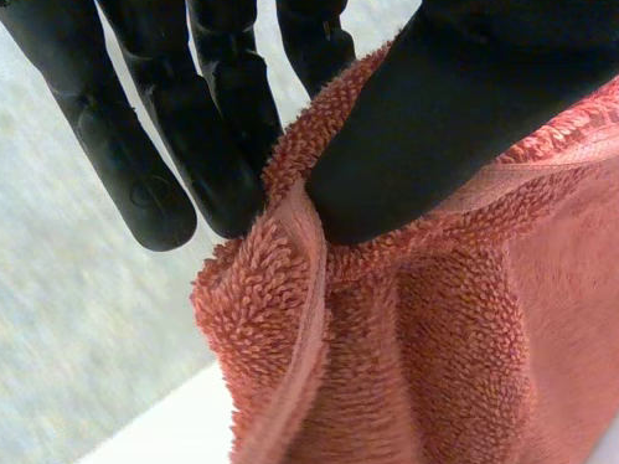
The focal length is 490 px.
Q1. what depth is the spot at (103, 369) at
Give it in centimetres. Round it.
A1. 60 centimetres

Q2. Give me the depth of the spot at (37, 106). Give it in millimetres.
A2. 590 millimetres

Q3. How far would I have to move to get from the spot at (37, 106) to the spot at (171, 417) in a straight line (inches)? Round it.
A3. 16 inches

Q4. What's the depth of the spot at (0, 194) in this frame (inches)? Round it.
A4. 22 inches

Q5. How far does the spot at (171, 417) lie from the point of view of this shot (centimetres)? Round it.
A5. 56 centimetres

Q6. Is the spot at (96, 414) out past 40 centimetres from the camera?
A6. yes

